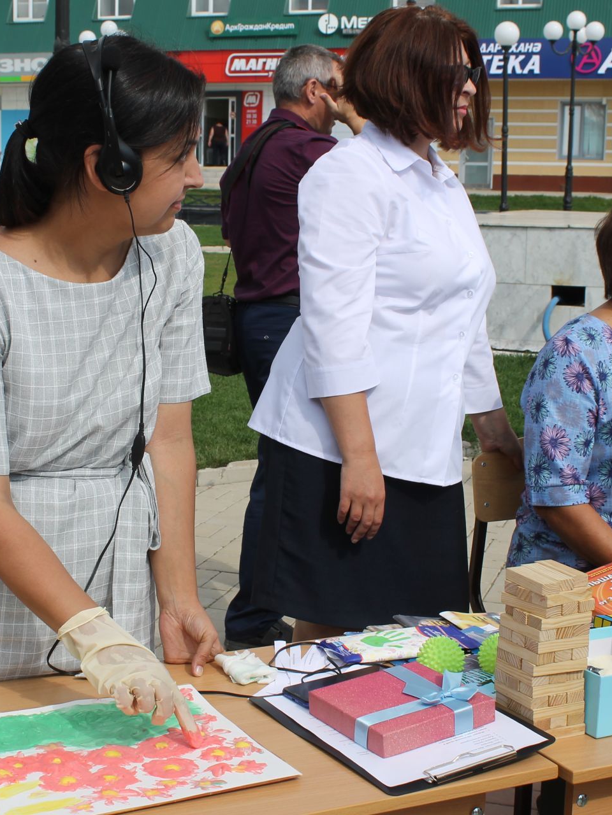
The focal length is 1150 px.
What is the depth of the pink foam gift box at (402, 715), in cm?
183.1
